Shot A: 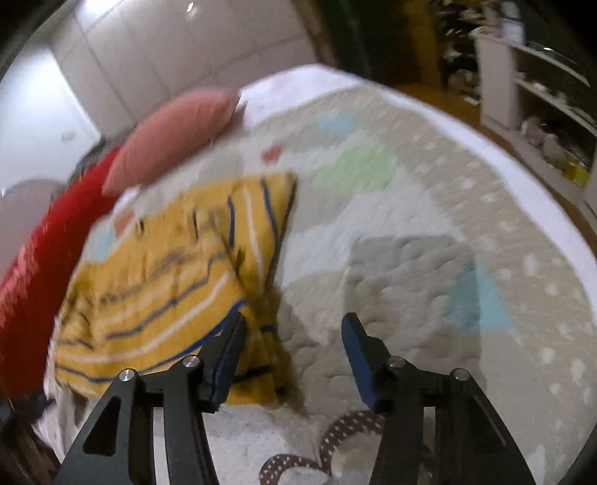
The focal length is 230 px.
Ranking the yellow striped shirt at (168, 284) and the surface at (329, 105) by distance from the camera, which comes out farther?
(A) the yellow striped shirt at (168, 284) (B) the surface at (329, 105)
B
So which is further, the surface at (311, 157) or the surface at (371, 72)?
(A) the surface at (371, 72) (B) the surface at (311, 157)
A
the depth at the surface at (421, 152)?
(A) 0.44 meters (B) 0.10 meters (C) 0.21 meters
C
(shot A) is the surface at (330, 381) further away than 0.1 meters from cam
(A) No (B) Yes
B
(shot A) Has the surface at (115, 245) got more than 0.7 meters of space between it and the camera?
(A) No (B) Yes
A
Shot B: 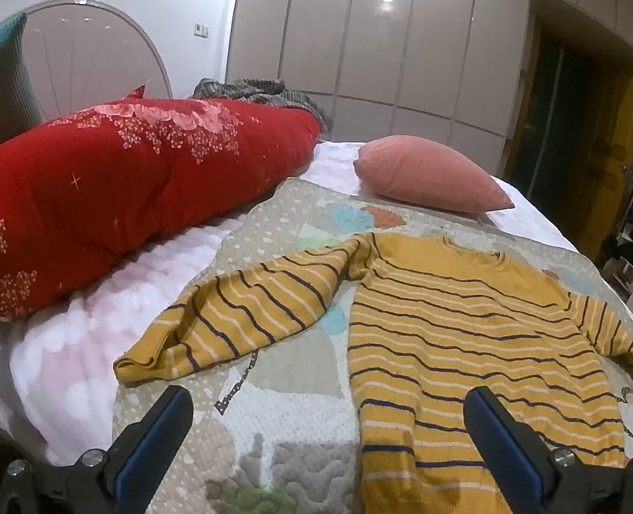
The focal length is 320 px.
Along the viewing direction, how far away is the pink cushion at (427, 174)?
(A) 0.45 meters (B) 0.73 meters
B
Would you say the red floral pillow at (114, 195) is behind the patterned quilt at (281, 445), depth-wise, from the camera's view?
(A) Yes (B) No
A
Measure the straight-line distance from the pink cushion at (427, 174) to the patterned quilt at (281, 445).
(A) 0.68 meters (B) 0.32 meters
A
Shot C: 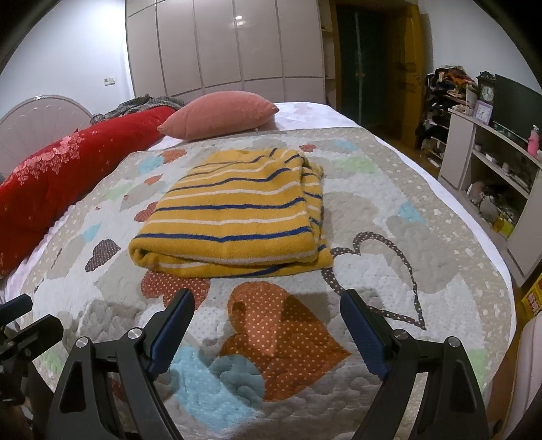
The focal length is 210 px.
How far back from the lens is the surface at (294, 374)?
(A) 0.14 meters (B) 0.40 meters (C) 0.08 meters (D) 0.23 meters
A
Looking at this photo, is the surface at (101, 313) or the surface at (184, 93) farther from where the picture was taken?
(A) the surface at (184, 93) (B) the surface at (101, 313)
A
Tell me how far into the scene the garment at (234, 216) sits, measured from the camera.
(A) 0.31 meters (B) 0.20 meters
B
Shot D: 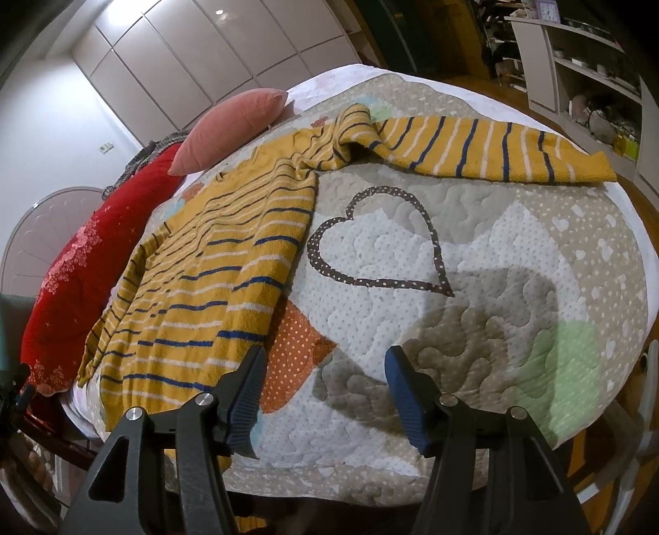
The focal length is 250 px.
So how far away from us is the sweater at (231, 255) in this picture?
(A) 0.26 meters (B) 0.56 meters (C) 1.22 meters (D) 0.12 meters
A
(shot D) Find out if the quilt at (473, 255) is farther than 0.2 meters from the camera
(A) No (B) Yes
A
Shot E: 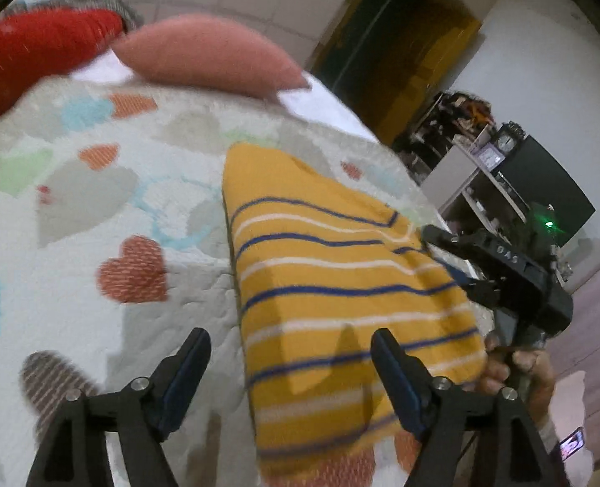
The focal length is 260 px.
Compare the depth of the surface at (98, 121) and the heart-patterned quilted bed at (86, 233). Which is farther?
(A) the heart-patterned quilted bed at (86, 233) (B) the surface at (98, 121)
B
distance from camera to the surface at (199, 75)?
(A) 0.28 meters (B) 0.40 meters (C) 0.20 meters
B
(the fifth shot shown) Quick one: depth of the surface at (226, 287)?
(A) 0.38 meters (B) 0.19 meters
B
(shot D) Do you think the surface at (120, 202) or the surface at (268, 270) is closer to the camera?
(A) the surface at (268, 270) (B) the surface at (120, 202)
A
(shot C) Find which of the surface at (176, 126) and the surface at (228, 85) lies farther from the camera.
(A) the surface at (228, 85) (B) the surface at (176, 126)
A
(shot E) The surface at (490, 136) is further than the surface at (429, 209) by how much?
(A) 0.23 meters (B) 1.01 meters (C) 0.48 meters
B
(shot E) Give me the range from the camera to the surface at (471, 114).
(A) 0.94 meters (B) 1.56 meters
B
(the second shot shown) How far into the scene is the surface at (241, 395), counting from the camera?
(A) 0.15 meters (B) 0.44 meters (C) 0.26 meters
C
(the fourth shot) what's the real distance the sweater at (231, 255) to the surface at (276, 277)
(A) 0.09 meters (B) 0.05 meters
A
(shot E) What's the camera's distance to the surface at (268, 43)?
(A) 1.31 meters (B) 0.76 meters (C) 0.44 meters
C
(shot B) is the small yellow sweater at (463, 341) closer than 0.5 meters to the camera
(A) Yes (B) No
A
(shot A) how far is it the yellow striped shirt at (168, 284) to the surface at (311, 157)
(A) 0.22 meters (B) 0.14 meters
A
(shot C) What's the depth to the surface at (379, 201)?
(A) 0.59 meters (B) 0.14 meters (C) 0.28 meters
C
